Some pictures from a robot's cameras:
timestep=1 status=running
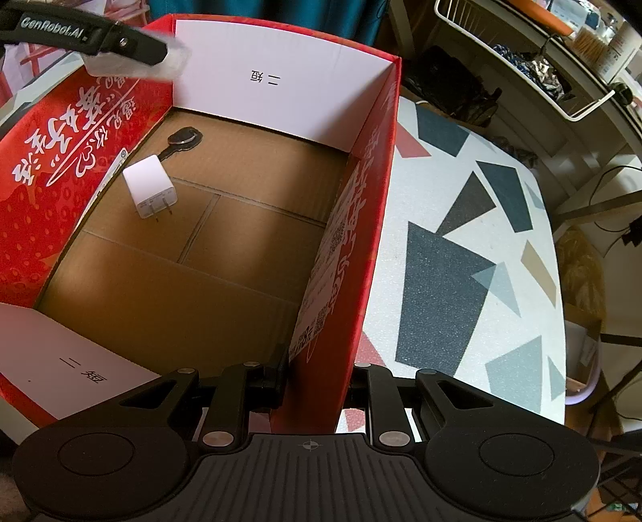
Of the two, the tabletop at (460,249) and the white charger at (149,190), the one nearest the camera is the white charger.
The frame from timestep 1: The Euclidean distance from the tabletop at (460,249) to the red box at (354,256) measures 22.9 centimeters.
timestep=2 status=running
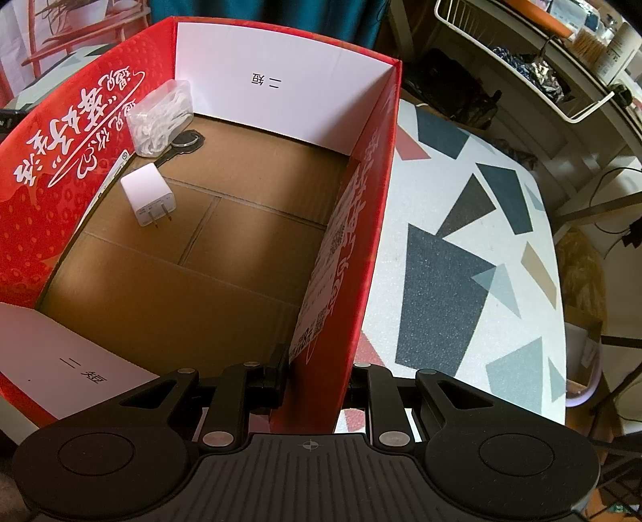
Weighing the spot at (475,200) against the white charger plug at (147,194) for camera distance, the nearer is the white charger plug at (147,194).
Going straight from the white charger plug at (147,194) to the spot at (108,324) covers 10.5 centimeters.
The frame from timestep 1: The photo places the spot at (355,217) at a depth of 12.4 centimeters.
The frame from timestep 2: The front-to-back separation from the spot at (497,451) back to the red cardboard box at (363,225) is 6.2 centimeters.
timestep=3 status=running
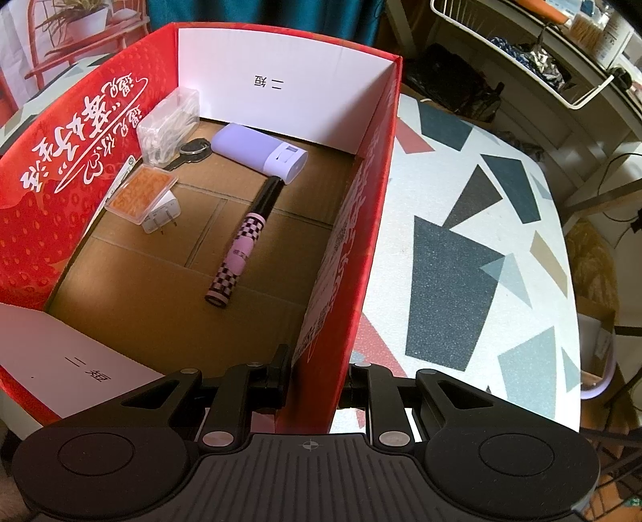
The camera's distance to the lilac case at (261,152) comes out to 24.3 centimeters.
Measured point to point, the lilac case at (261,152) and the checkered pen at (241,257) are 9.8 centimeters apart.
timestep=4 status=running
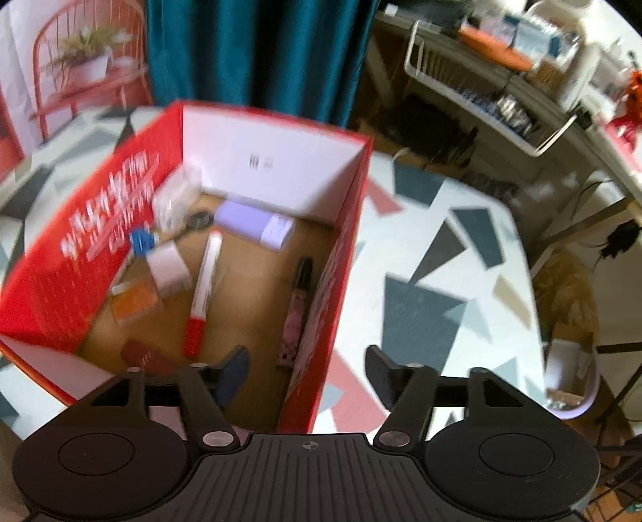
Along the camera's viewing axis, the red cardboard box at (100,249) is 22.4 centimeters out.
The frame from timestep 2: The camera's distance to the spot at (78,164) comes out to 16.4 centimeters.
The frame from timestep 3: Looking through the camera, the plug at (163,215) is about 21.8 centimeters away.
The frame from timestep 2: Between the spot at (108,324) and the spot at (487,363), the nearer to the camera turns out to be the spot at (108,324).
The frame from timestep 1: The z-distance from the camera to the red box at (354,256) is 10.3 centimeters.
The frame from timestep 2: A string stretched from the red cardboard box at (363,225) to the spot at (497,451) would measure 8.6 centimeters.
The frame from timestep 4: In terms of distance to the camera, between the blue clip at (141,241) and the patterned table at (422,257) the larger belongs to the patterned table.
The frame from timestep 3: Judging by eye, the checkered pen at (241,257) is 21.6 centimeters from the camera.
